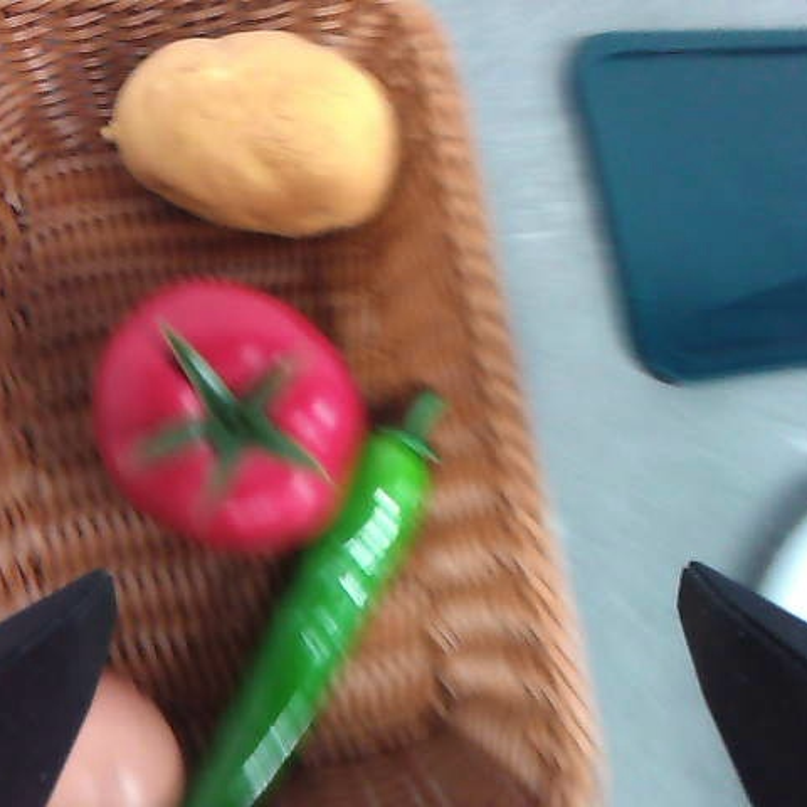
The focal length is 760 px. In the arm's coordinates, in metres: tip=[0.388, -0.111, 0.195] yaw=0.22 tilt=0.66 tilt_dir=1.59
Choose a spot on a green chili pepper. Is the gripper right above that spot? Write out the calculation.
Green chili pepper: pixel (330, 614)
Where the gripper would land: (345, 610)
Error right in the image ≈ -0.005 m
Error up in the image ≈ -0.002 m
Image right, in the arm's axes = (cos(yaw), sin(yaw)) = (cos(0.22), sin(0.22)) = (0.976, 0.218)
Image up, in the arm's axes = (-sin(yaw), cos(yaw)) = (-0.218, 0.976)
Move = error right × image right + error up × image up = -0.005 × (0.976, 0.218) + (-0.002) × (-0.218, 0.976) = (-0.004, -0.003) m
New position = tip + move = (0.388, -0.111) + (-0.004, -0.003) = (0.384, -0.114) m
Length of the move = √((-0.004)² + (-0.003)²) = 0.005 m
Lined up (within 0.02 m)? 0.005 < 0.02, so yes
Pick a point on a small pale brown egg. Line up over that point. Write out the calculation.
Small pale brown egg: pixel (121, 759)
Where the gripper would land: (345, 610)
Error right in the image ≈ -0.064 m
Error up in the image ≈ -0.041 m
Image right, in the arm's axes = (cos(yaw), sin(yaw)) = (cos(0.22), sin(0.22)) = (0.976, 0.218)
Image up, in the arm's axes = (-sin(yaw), cos(yaw)) = (-0.218, 0.976)
Move = error right × image right + error up × image up = -0.064 × (0.976, 0.218) + (-0.041) × (-0.218, 0.976) = (-0.054, -0.054) m
New position = tip + move = (0.388, -0.111) + (-0.054, -0.054) = (0.334, -0.165) m
Length of the move = √((-0.054)² + (-0.054)²) = 0.076 m
Lined up to begin with (within 0.02 m)? 0.076 ≥ 0.02, so no
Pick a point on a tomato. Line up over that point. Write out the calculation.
Tomato: pixel (229, 416)
Where the gripper would land: (345, 610)
Error right in the image ≈ -0.037 m
Error up in the image ≈ 0.051 m
Image right, in the arm's axes = (cos(yaw), sin(yaw)) = (cos(0.22), sin(0.22)) = (0.976, 0.218)
Image up, in the arm's axes = (-sin(yaw), cos(yaw)) = (-0.218, 0.976)
Move = error right × image right + error up × image up = -0.037 × (0.976, 0.218) + 0.051 × (-0.218, 0.976) = (-0.047, 0.042) m
New position = tip + move = (0.388, -0.111) + (-0.047, 0.042) = (0.341, -0.069) m
Length of the move = √((-0.047)² + 0.042²) = 0.063 m
Lined up to begin with (within 0.02 m)? 0.063 ≥ 0.02, so no
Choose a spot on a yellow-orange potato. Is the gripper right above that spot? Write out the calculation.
Yellow-orange potato: pixel (258, 128)
Where the gripper would land: (345, 610)
Error right in the image ≈ -0.033 m
Error up in the image ≈ 0.147 m
Image right, in the arm's axes = (cos(yaw), sin(yaw)) = (cos(0.22), sin(0.22)) = (0.976, 0.218)
Image up, in the arm's axes = (-sin(yaw), cos(yaw)) = (-0.218, 0.976)
Move = error right × image right + error up × image up = -0.033 × (0.976, 0.218) + 0.147 × (-0.218, 0.976) = (-0.064, 0.136) m
New position = tip + move = (0.388, -0.111) + (-0.064, 0.136) = (0.324, 0.025) m
Length of the move = √((-0.064)² + 0.136²) = 0.150 m
Lined up (within 0.02 m)? 0.150 ≥ 0.02, so no
